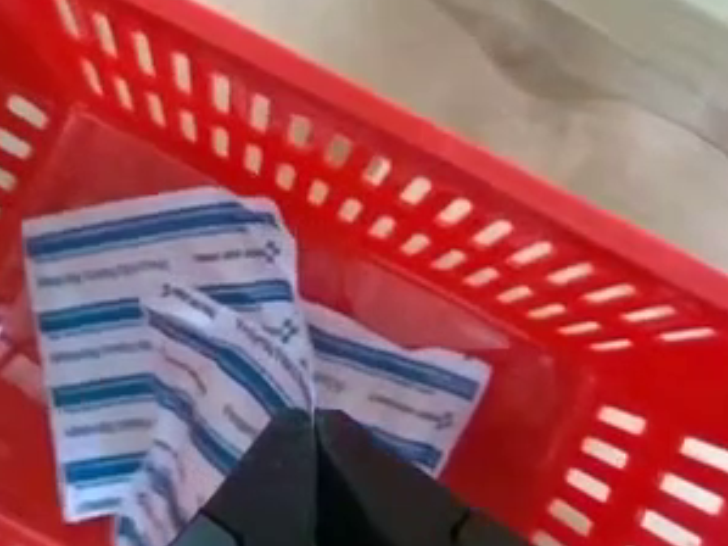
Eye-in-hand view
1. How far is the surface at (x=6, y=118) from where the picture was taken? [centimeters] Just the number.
14.3
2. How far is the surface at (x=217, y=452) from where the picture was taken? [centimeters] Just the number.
15.3
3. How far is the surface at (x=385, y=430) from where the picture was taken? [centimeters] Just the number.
16.3
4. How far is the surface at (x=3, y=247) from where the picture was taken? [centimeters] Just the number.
15.7
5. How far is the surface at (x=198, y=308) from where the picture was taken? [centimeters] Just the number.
15.5
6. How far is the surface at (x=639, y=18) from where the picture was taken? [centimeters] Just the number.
18.1
